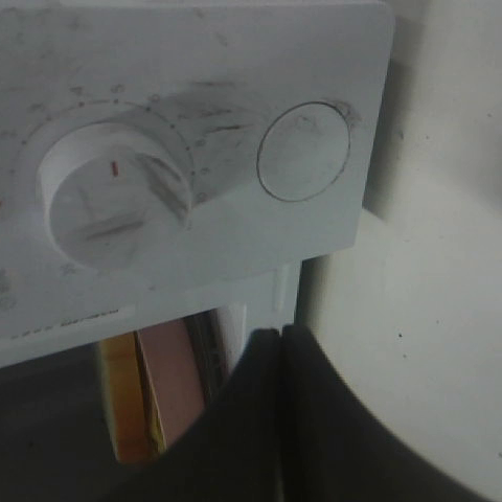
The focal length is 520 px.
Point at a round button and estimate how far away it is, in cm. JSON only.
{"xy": [303, 151], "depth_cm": 17.0}
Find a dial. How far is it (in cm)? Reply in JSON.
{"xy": [111, 199], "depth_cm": 12.9}
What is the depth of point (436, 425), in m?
0.21
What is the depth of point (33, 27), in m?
0.12
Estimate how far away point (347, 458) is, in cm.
6.9
